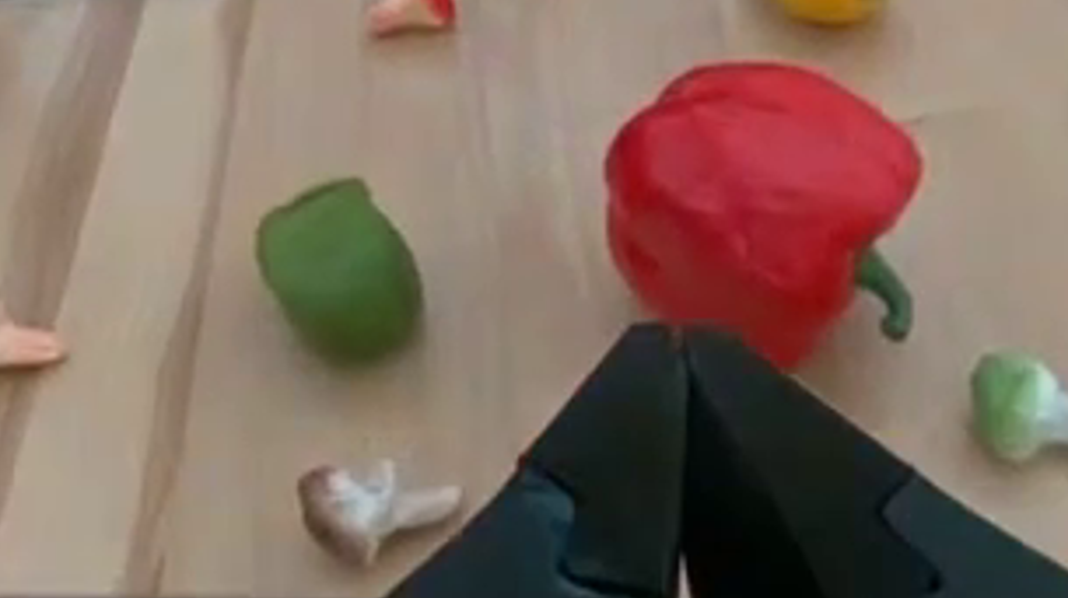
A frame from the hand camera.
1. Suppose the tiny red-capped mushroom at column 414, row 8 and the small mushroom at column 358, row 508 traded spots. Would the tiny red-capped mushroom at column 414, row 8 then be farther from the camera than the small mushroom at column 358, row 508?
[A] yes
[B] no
[B] no
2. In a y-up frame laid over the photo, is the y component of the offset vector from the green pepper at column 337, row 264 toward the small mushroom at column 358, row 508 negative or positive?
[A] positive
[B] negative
[B] negative
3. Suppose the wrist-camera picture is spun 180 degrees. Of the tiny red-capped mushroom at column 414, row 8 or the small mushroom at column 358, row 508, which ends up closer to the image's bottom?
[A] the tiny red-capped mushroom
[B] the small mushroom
[A] the tiny red-capped mushroom
